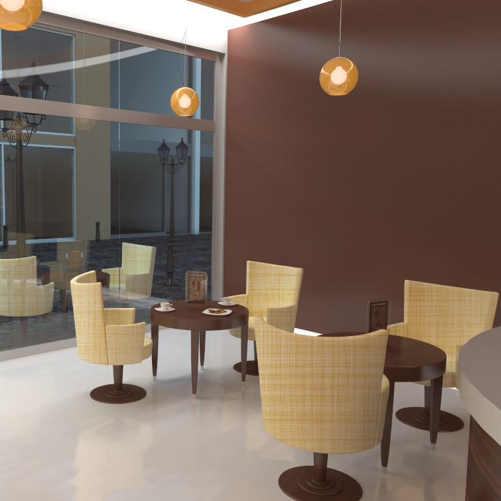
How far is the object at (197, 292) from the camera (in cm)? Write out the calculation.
Edges: (196, 270), (196, 307)
Physical span ≈ 33.2 cm
Apparent span = 307 − 270 = 37 px
Focal length ≈ 580 px
Depth = focal length × physical span ÷ apparent span = 580 × 33.2 ÷ 37 = 520.4 cm
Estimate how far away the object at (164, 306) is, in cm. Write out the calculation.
Edges: (154, 308), (174, 308)
Physical span ≈ 17.5 cm
Apparent span = 174 − 154 = 20 px
Depth = focal length × physical span ÷ apparent span = 580 × 17.5 ÷ 20 = 507.5 cm
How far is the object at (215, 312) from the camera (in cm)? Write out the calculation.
Edges: (202, 311), (230, 313)
Physical span ≈ 24.0 cm
Apparent span = √((230 − 202)² + (313 − 311)²) = 28 px
Depth = focal length × physical span ÷ apparent span = 580 × 24.0 ÷ 28 = 497.1 cm
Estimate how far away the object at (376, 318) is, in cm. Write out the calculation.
Edges: (370, 300), (370, 332)
Physical span ≈ 21.7 cm
Apparent span = 332 − 300 = 32 px
Depth = focal length × physical span ÷ apparent span = 580 × 21.7 ÷ 32 = 393.3 cm
